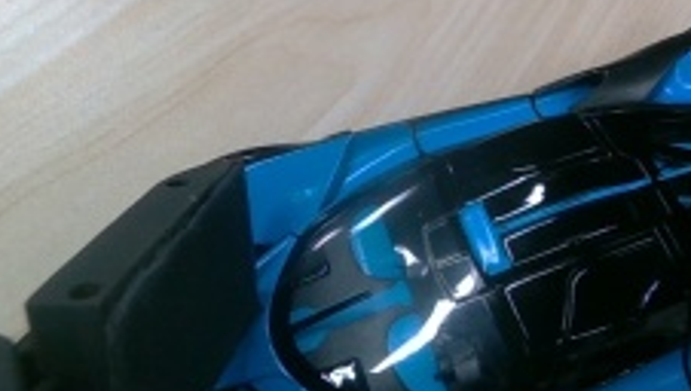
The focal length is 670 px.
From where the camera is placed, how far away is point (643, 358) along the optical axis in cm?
9.3

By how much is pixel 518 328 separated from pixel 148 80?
10.6 cm

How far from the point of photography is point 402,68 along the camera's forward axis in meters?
0.157

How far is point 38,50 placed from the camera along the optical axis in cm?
16.4

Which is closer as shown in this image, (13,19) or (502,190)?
(502,190)

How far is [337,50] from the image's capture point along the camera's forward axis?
0.528 ft

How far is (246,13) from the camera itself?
169 mm

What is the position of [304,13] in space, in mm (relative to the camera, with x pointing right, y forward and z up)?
(-10, 168, 46)

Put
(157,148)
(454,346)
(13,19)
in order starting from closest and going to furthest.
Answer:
1. (454,346)
2. (157,148)
3. (13,19)

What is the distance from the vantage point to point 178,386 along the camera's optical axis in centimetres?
7.7

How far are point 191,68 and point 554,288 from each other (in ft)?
0.339

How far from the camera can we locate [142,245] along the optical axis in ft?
0.246

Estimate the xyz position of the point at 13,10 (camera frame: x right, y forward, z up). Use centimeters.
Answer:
(-8.0, 17.2, 4.5)

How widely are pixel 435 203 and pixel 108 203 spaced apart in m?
0.073

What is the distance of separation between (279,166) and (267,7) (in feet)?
0.231

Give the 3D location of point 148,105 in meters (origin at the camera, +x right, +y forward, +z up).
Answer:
(-0.043, 0.155, 0.020)

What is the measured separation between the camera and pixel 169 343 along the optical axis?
0.247 ft

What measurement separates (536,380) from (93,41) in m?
0.129

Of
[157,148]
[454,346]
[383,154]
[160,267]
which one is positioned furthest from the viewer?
[157,148]

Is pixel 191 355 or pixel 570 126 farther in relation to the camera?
pixel 570 126

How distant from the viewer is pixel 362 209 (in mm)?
110

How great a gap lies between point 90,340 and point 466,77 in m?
0.111

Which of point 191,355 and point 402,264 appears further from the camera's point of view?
point 402,264
